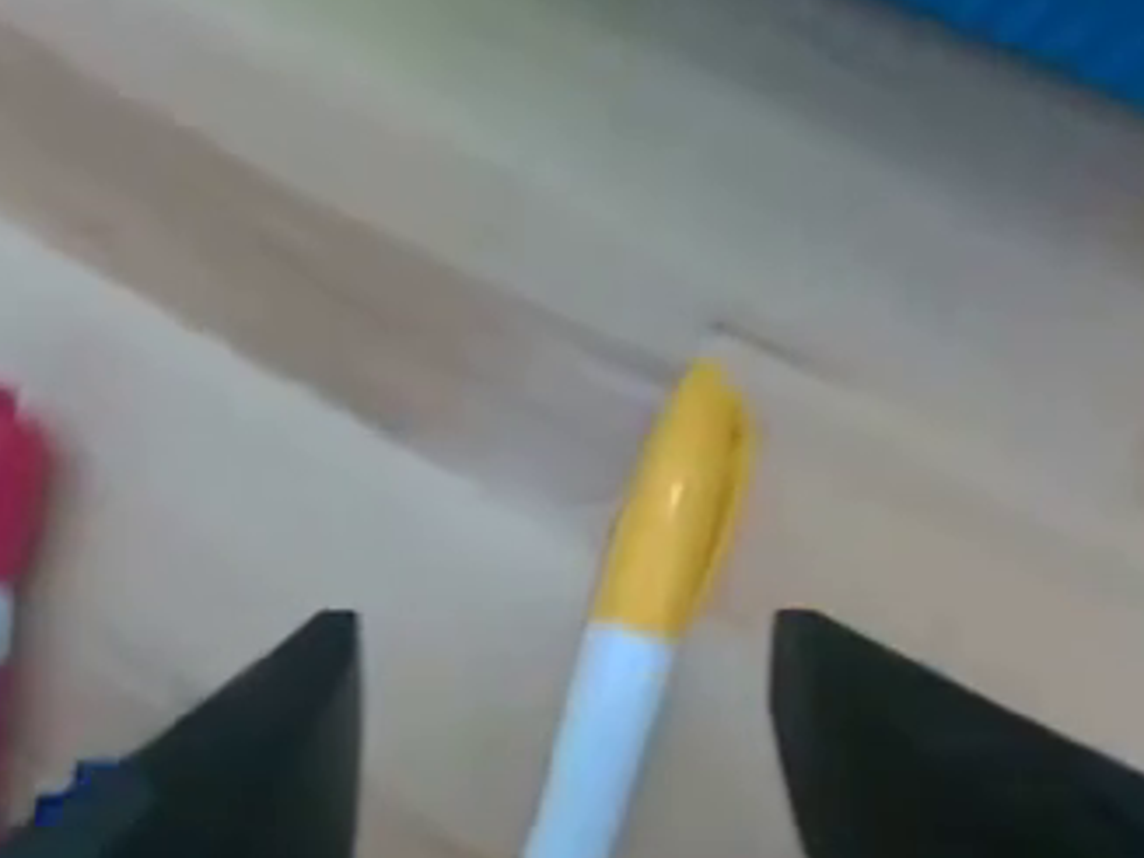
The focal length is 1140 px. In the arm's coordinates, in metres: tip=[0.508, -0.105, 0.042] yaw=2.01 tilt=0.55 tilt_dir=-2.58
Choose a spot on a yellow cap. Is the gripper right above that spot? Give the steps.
Yellow cap: pixel (673, 516)
Going straight down, the gripper lands at: (563, 650)
Offset right in the picture: about 0.015 m
Offset up in the picture: about 0.018 m
Picture right, in the arm's axes = (cos(yaw), sin(yaw)) = (cos(2.01), sin(2.01)) = (-0.425, 0.905)
Picture up, in the arm's axes = (-sin(yaw), cos(yaw)) = (-0.905, -0.425)
Move = offset right * picture right + offset up * picture up = 0.015 * (-0.425, 0.905) + 0.018 * (-0.905, -0.425) = (-0.023, 0.006) m
Target = tip + move = (0.508, -0.105) + (-0.023, 0.006) = (0.485, -0.099) m
Distance to move = sqrt((-0.023)^2 + 0.006^2) = 0.024 m
Lined up (within 0.02 m)? 0.024 >= 0.02, so no
